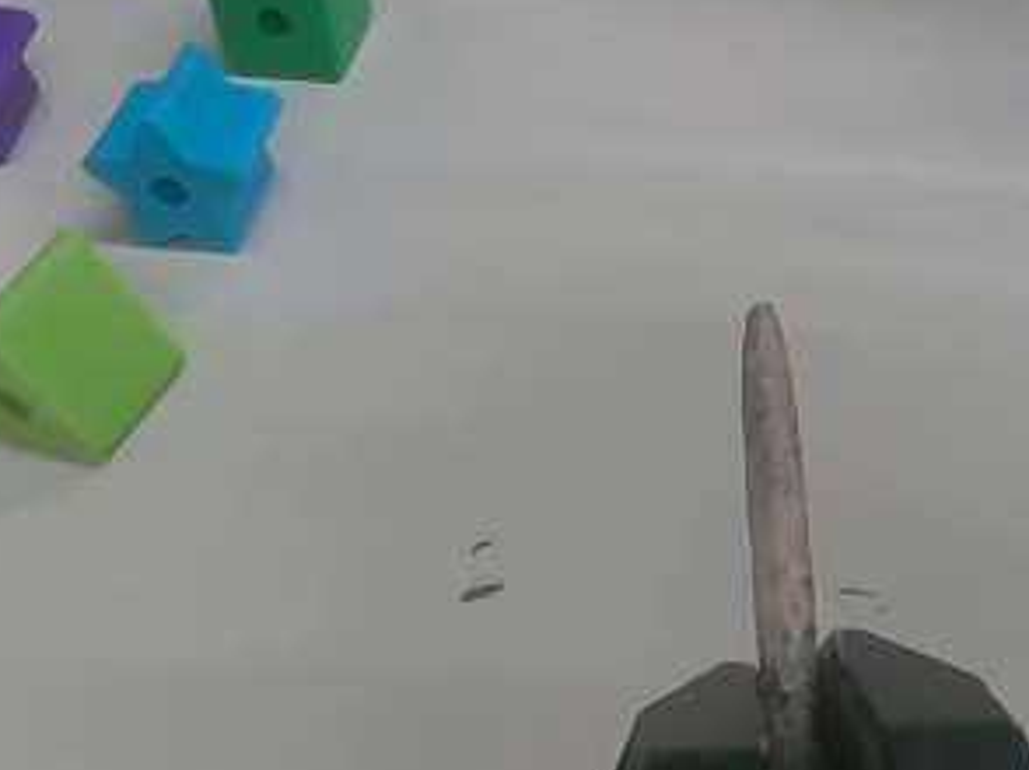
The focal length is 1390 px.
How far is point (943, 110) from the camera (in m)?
0.318
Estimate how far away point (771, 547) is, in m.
0.106
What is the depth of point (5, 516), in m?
0.244
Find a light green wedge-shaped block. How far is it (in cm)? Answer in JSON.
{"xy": [68, 355], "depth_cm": 24.4}
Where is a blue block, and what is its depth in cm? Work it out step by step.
Location: (187, 155)
Edges: (138, 241), (234, 86)
Apparent size = sqrt((234 - 138)^2 + (241 - 86)^2) = 182 px
Actual size ≈ 3.7 cm
Distance = focal length * actual size / apparent size = 1390 * 3.7 / 182 = 28.3 cm
